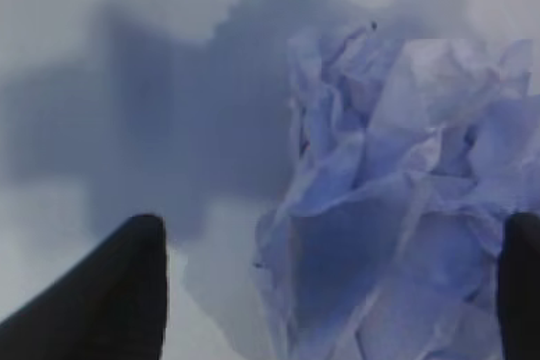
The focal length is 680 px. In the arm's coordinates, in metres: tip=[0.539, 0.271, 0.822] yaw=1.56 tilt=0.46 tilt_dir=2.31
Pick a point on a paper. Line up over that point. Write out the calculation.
Paper: pixel (422, 139)
Where the gripper would land: (321, 251)
Offset right in the image ≈ 0.020 m
Offset up in the image ≈ 0.020 m
Image right, in the arm's axes = (cos(yaw), sin(yaw)) = (cos(1.56), sin(1.56)) = (0.011, 1.000)
Image up, in the arm's axes = (-sin(yaw), cos(yaw)) = (-1.000, 0.011)
Move = offset right · image right + offset up · image up = 0.020 · (0.011, 1.000) + 0.020 · (-1.000, 0.011) = (-0.020, 0.020) m
Goal = tip + move = (0.539, 0.271) + (-0.020, 0.020) = (0.519, 0.291) m
Length of the move = √((-0.020)² + 0.020²) = 0.028 m
Lined up before the move (within 0.02 m)? 0.028 ≥ 0.02, so no
